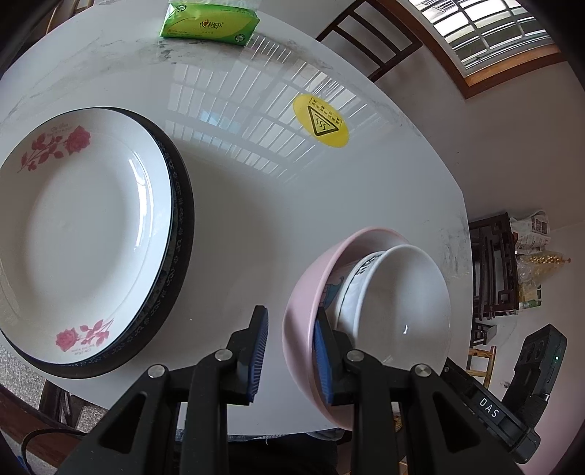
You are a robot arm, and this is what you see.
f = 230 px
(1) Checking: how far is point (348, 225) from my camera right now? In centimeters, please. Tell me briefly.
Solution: The image puts point (348, 225) at a depth of 25.2 centimetres.
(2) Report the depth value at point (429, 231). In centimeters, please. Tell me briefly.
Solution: The z-distance from the camera to point (429, 231) is 38.3 centimetres.
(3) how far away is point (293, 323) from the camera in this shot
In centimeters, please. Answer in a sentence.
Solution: Relative to the camera, point (293, 323) sits at a depth of 11.2 centimetres.
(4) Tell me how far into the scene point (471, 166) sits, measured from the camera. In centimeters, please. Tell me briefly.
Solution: The image puts point (471, 166) at a depth of 104.2 centimetres.
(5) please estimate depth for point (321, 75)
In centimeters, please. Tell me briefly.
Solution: The camera is separated from point (321, 75) by 31.0 centimetres.
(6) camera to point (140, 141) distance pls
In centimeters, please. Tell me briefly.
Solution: Along the camera's viewing axis, point (140, 141) is 11.5 centimetres out.
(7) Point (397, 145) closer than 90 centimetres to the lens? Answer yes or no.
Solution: yes
